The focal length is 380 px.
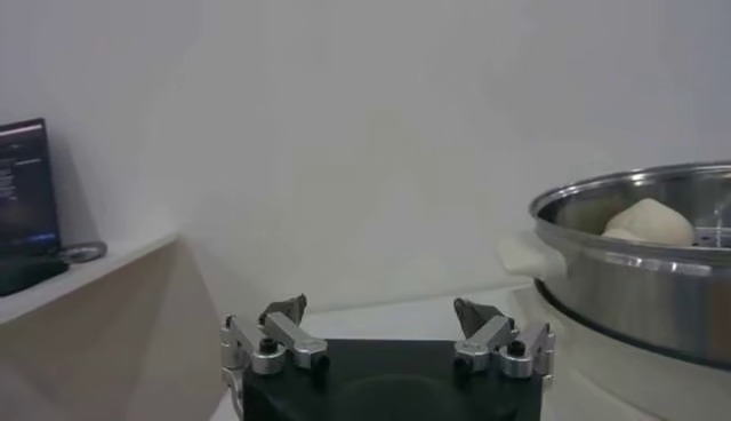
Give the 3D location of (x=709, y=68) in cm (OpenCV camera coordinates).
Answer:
(53.7, -23.1, 58.4)

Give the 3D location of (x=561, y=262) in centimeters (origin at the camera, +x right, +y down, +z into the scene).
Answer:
(15.6, 3.6, 29.9)

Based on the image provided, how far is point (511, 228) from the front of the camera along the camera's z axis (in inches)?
26.09

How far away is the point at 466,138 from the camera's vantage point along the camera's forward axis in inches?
25.31

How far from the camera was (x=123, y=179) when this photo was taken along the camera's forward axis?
0.738 metres

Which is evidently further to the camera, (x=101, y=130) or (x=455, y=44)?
(x=101, y=130)

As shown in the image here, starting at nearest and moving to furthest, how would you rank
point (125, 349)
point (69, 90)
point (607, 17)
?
point (607, 17) < point (69, 90) < point (125, 349)

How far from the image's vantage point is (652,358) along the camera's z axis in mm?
245

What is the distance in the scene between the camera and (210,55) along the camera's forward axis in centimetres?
67.1

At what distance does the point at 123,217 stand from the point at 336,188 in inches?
17.42

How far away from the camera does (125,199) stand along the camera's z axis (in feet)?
2.446

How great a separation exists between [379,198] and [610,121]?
1.316ft

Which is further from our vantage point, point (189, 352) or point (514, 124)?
point (189, 352)

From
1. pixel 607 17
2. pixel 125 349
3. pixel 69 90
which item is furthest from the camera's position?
pixel 125 349

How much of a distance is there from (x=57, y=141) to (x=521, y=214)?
90.0 centimetres

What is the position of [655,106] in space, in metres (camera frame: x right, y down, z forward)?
(0.466, -0.176, 0.601)

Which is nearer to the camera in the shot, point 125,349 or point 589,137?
point 589,137

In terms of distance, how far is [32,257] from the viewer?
531mm

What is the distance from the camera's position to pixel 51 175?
73.8cm

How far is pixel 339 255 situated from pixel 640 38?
0.608m

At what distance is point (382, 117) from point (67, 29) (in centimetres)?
61.3

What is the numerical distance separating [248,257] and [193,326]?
0.204 meters

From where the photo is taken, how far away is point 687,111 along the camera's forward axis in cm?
59.9
